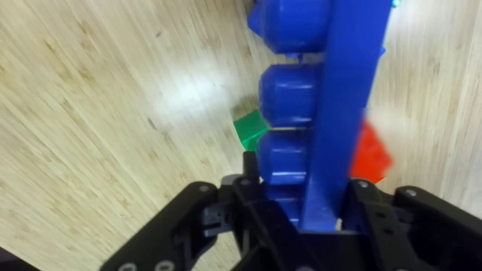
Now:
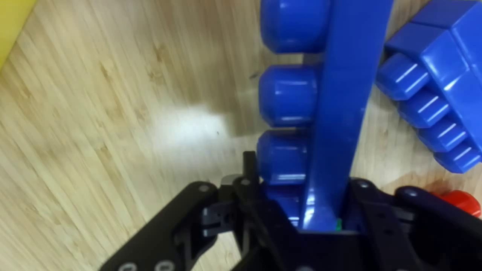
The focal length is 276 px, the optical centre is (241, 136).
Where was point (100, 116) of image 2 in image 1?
[56, 79]
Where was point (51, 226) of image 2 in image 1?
[45, 163]
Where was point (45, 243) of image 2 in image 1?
[45, 176]
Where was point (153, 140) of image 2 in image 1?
[99, 92]
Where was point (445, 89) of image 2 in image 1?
hidden
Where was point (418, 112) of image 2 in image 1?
hidden
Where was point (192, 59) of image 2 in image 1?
[110, 29]
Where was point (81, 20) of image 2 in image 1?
[23, 12]
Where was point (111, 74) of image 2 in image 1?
[55, 48]
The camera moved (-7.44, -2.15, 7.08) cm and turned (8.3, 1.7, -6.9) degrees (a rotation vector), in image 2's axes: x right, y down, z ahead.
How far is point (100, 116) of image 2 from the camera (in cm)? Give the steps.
In image 1: (56, 79)
Lens distortion: small
Without the rotation = (56, 79) rotated by (-8.3, -1.7, 6.9) degrees = (55, 97)
Shift in x = 55 − 100 = -45 px
Pixels from centre = 55 − 241 = -186 px
Depth = (focal length × move right − pixels from centre × move ahead) / shift = (276 × (-7.44) − (-186) × 7.08) / (-45) = (-2053.44 − (-1316.88)) / (-45) = -736.56 / (-45) = 16.4 cm
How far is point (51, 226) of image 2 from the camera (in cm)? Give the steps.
In image 1: (45, 163)
Lens distortion: small
Without the rotation = (45, 163) rotated by (-8.3, -1.7, 6.9) degrees = (24, 180)
Shift in y = 180 − 226 = -46 px
Pixels from centre = 180 − 136 = 44 px
Depth = (focal length × move down − pixels from centre × move ahead) / shift = (276 × (-2.15) − 44 × 7.08) / (-46) = (-593.4 − 311.52) / (-46) = -904.92 / (-46) = 19.7 cm
